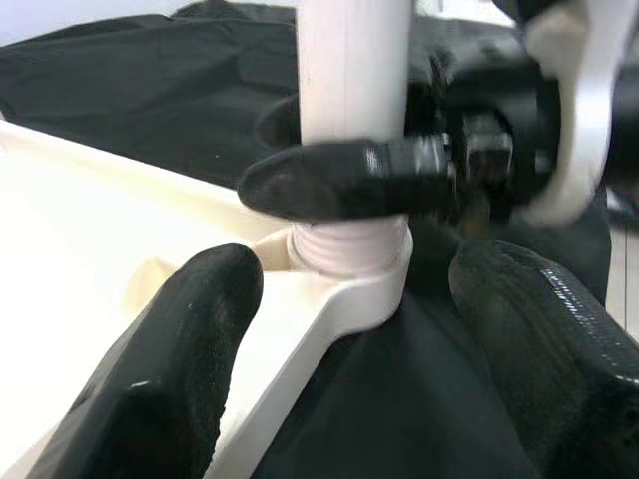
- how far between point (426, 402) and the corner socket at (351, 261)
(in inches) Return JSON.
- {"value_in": 2.6}
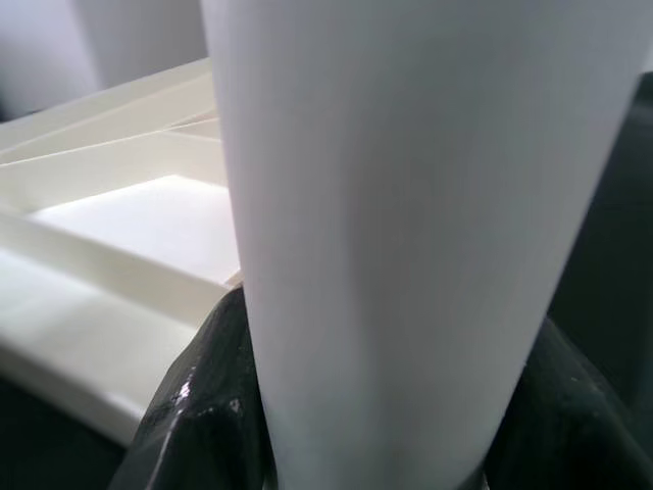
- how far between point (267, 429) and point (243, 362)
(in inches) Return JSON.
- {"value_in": 0.4}
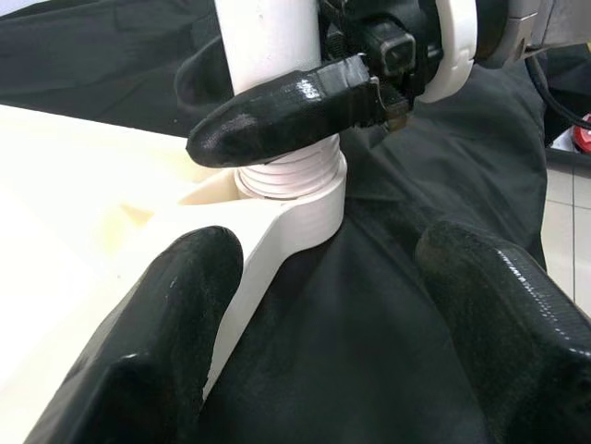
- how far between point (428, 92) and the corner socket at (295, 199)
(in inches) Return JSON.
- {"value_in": 2.9}
